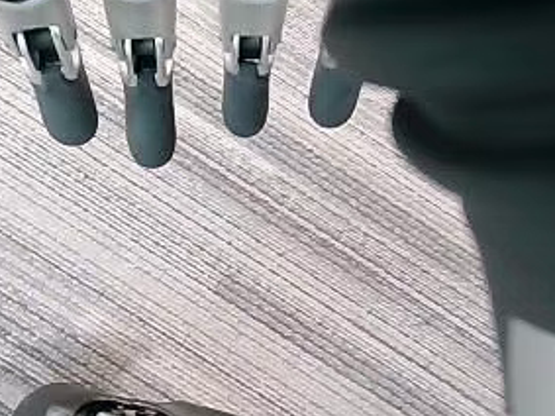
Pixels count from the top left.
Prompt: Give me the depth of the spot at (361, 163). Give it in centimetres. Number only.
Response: 49.2

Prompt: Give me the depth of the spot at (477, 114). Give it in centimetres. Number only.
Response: 4.9

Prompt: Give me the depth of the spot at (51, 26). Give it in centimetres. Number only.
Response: 12.0

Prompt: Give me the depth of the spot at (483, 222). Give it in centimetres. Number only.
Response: 5.5

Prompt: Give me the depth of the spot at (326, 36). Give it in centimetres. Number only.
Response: 5.8

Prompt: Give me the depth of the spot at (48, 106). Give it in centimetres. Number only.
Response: 14.6

